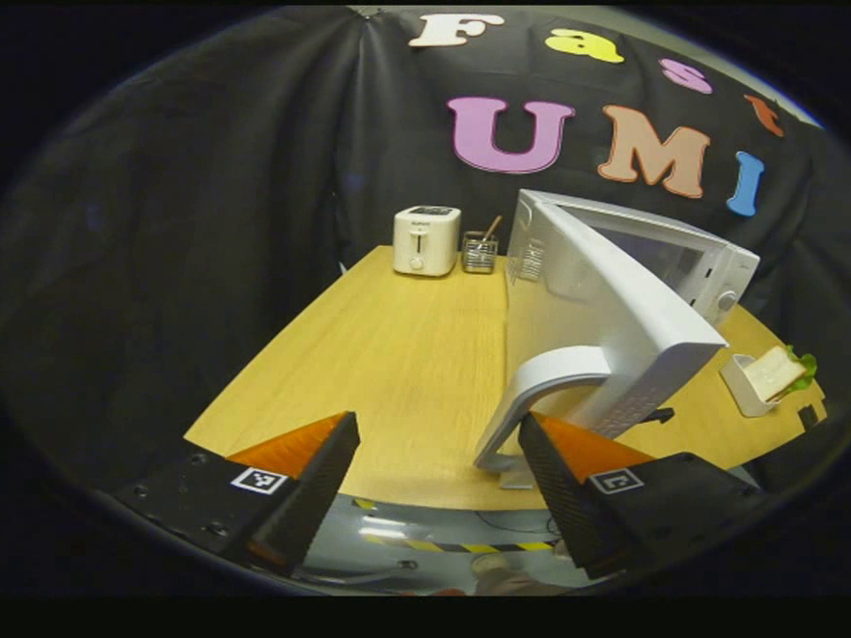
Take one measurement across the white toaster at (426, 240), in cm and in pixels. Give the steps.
Physical span ≈ 12.9 cm
Edges: (394, 240), (457, 240)
Apparent span = 457 - 394 = 63 px
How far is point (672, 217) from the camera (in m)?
0.64
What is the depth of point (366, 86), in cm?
60.7
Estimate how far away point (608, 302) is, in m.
0.13
